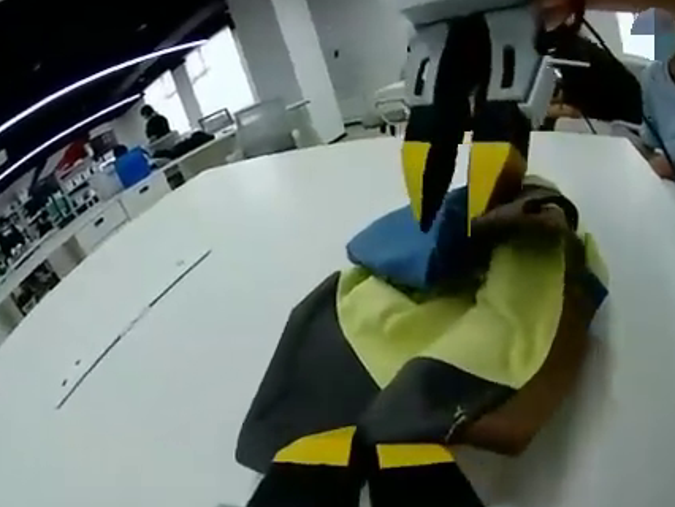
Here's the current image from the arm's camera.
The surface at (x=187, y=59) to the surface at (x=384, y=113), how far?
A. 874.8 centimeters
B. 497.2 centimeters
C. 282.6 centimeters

B

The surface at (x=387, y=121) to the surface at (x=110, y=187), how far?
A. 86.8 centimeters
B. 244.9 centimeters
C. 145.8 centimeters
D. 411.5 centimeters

B

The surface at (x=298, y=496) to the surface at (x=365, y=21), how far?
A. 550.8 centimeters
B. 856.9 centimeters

A

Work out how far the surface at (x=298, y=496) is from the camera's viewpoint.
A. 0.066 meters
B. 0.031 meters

A

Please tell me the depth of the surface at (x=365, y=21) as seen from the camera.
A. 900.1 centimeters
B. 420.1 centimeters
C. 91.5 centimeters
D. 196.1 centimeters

B

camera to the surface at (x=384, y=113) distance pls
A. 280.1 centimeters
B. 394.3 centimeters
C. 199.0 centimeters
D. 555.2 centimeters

A

